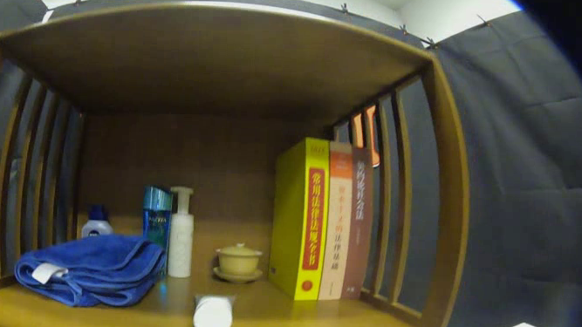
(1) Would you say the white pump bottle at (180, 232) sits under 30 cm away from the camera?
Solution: no
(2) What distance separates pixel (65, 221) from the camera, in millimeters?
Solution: 426 mm
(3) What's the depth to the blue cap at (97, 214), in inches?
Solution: 17.8 in
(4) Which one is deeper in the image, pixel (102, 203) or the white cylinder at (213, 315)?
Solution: pixel (102, 203)
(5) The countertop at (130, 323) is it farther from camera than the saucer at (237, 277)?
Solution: no
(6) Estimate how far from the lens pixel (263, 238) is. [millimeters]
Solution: 575 mm
